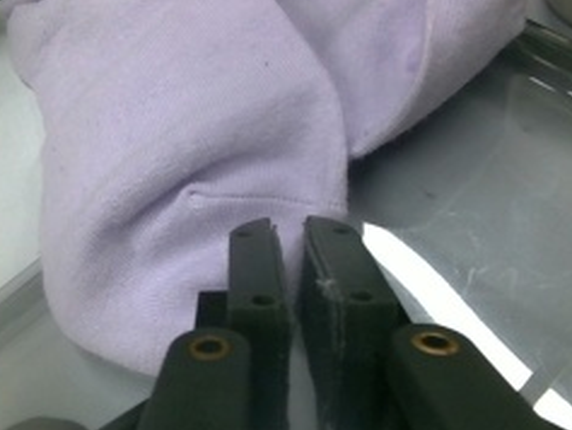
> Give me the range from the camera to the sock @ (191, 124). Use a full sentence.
The camera's distance to the sock @ (191, 124) comes out to 10.5 centimetres.
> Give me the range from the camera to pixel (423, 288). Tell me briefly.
The camera's distance to pixel (423, 288) comes out to 11.2 centimetres.
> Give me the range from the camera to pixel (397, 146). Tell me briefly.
The camera's distance to pixel (397, 146) comes out to 13.0 centimetres.
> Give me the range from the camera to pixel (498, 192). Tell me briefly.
The camera's distance to pixel (498, 192) comes out to 11.8 centimetres.
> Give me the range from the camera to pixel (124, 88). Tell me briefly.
The camera's distance to pixel (124, 88) comes out to 13.6 centimetres.
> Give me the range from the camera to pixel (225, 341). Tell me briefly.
The camera's distance to pixel (225, 341) comes out to 6.8 centimetres.
